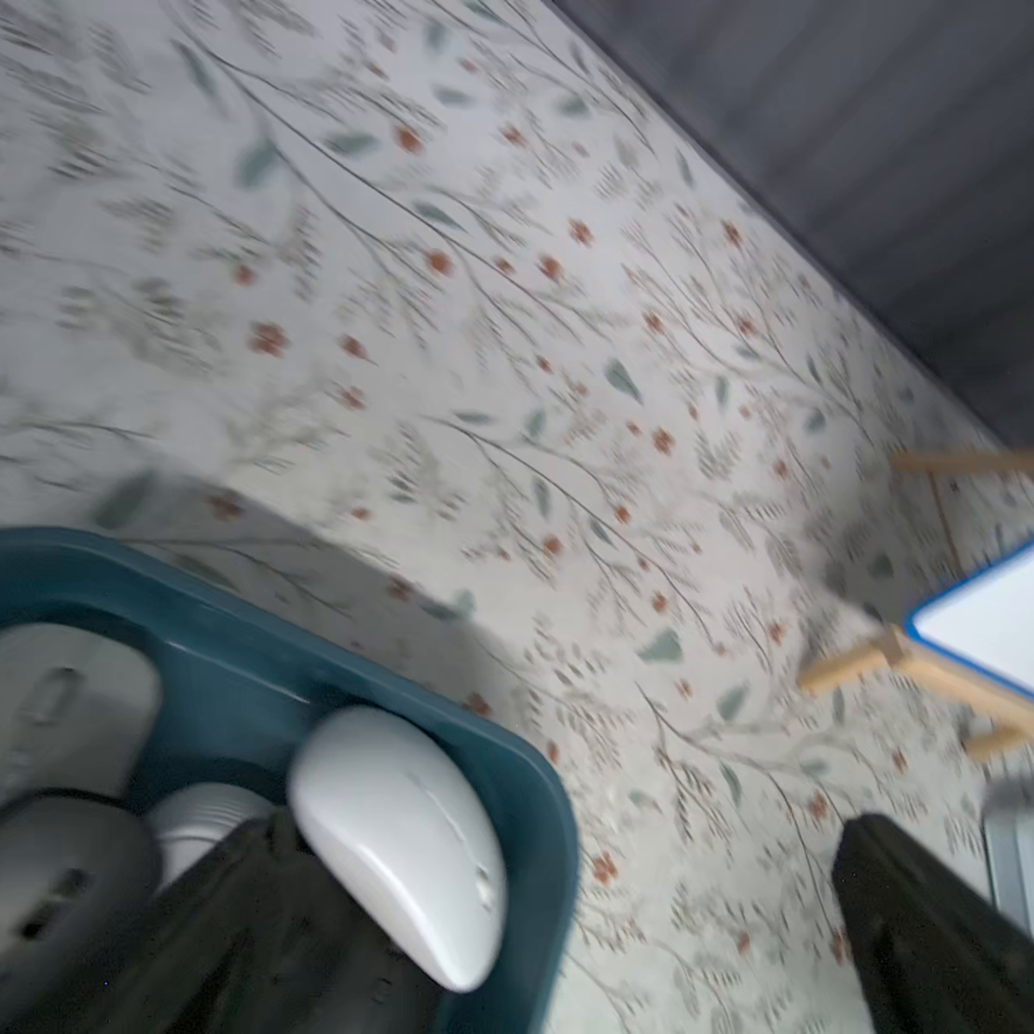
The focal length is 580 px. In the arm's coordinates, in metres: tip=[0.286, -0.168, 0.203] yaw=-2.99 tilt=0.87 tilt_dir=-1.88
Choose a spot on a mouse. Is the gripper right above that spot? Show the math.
Mouse: at (394, 824)
Where the gripper would land: (379, 761)
Error right in the picture ~ 0.005 m
Error up in the picture ~ -0.019 m
Picture right, in the arm's axes = (cos(yaw), sin(yaw)) = (cos(-2.99), sin(-2.99)) = (-0.989, -0.151)
Picture up, in the arm's axes = (-sin(yaw), cos(yaw)) = (0.151, -0.989)
Move = error right * picture right + error up * picture up = 0.005 * (-0.989, -0.151) + (-0.019) * (0.151, -0.989) = (-0.008, 0.018) m
Target = tip + move = (0.286, -0.168) + (-0.008, 0.018) = (0.278, -0.150) m
Distance to move = sqrt((-0.008)**2 + 0.018**2) = 0.01970 m
Lined up (within 0.02 m)? 0.01970 < 0.02, so yes
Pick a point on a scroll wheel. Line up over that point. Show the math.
Scroll wheel: at (60, 683)
Where the gripper would land: (379, 761)
Error right in the picture ~ -0.104 m
Error up in the picture ~ 0.027 m
Picture right, in the arm's axes = (cos(yaw), sin(yaw)) = (cos(-2.99), sin(-2.99)) = (-0.989, -0.151)
Picture up, in the arm's axes = (-sin(yaw), cos(yaw)) = (0.151, -0.989)
Move = error right * picture right + error up * picture up = -0.104 * (-0.989, -0.151) + 0.027 * (0.151, -0.989) = (0.107, -0.011) m
Target = tip + move = (0.286, -0.168) + (0.107, -0.011) = (0.393, -0.179) m
Distance to move = sqrt(0.107**2 + (-0.011)**2) = 0.108 m
Lined up to begin with (within 0.02 m)? 0.108 >= 0.02, so no
